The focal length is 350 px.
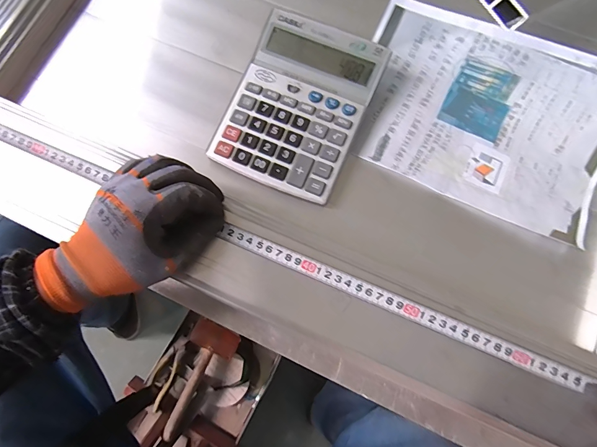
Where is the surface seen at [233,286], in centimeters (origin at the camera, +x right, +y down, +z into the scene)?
(-6.4, 6.1, 33.5)

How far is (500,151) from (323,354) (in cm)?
30.8

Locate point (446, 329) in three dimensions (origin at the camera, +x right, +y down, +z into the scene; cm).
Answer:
(13.0, 9.5, 33.3)

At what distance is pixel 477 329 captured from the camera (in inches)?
13.13

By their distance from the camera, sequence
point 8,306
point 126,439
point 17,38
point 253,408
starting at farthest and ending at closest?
1. point 253,408
2. point 126,439
3. point 17,38
4. point 8,306

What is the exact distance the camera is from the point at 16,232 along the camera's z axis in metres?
0.426

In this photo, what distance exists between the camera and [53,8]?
0.408 metres

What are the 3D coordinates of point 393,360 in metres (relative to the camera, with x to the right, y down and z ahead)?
(0.083, 0.123, 0.327)

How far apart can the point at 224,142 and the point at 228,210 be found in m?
0.090

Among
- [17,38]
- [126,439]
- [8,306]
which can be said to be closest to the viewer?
[8,306]

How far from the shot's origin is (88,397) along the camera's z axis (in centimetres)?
44.2

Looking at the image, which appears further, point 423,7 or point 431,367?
point 423,7

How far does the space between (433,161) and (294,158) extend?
161mm

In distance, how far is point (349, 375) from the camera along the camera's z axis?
398 millimetres

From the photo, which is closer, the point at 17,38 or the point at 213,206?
the point at 213,206

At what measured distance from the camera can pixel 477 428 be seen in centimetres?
40.0

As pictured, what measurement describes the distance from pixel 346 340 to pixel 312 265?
0.074 metres

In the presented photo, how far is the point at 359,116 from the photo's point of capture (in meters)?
0.405

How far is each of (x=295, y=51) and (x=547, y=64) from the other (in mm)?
278

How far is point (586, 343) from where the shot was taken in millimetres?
394

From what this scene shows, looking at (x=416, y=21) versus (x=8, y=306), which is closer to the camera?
(x=8, y=306)

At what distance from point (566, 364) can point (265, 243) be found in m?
0.284

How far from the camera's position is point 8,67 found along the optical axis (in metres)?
0.379
